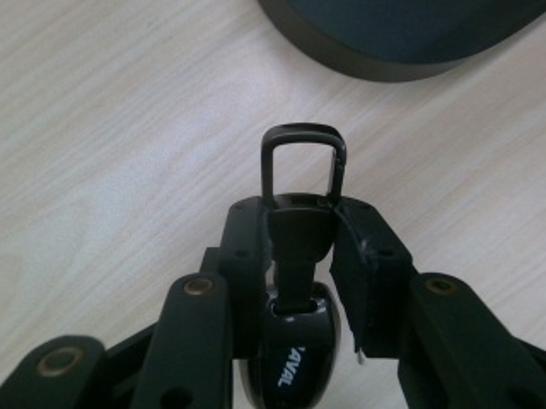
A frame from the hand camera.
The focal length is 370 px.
Prompt: From the camera's point of view, is the carabiner clip at pixel <304, 167> more than 40 cm away?
Response: no

Prompt: How far back from the lens is the surface at <297, 360>?
Response: 9.7 cm

Prompt: The surface at <55, 254> is how far from the carabiner clip at pixel <304, 167>?
Response: 12.8 cm

Prompt: Could you estimate how far the surface at <5, 162> is from the camera?
Response: 17.2 cm

Prompt: Camera distance of the surface at <55, 254>?
Response: 17.6 cm

Prompt: distance from camera to the surface at <79, 304>?
Response: 17.8 cm

